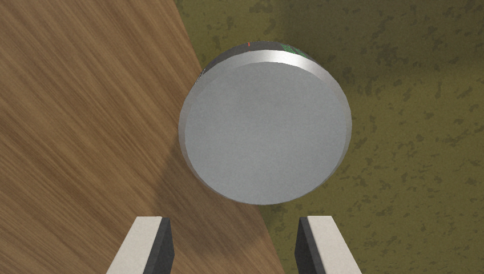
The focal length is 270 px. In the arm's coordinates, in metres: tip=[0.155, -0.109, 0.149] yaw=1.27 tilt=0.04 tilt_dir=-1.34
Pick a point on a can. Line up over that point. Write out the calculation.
Can: at (264, 124)
Where the gripper would land: (238, 145)
Gap right in the picture ~ 0.012 m
Gap up in the picture ~ 0.011 m
Picture right, in the arm's axes = (cos(yaw), sin(yaw)) = (cos(1.27), sin(1.27)) = (0.296, 0.955)
Picture up, in the arm's axes = (-sin(yaw), cos(yaw)) = (-0.955, 0.296)
Move = gap right * picture right + gap up * picture up = 0.012 * (0.296, 0.955) + 0.011 * (-0.955, 0.296) = (-0.007, 0.015) m
Goal = tip + move = (0.155, -0.109) + (-0.007, 0.015) = (0.148, -0.094) m
Distance to move = sqrt((-0.007)**2 + 0.015**2) = 0.017 m
Lined up to begin with (within 0.02 m)? 0.017 < 0.02, so yes
